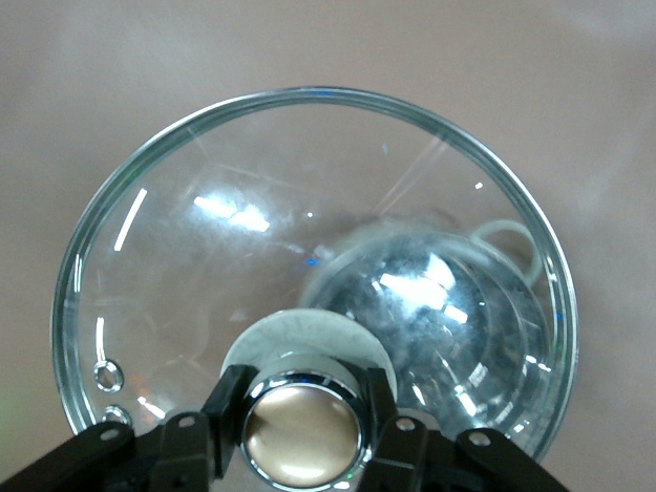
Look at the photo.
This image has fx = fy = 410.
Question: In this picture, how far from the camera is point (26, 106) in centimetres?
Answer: 48.4 centimetres from the camera.

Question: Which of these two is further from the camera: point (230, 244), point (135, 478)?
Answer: Point (230, 244), I'd say.

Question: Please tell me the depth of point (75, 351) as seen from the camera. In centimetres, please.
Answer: Maybe 19.0 centimetres.

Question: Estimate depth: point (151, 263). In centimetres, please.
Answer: I'd say 20.5 centimetres.

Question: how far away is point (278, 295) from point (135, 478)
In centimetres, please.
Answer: That's roughly 12.2 centimetres.

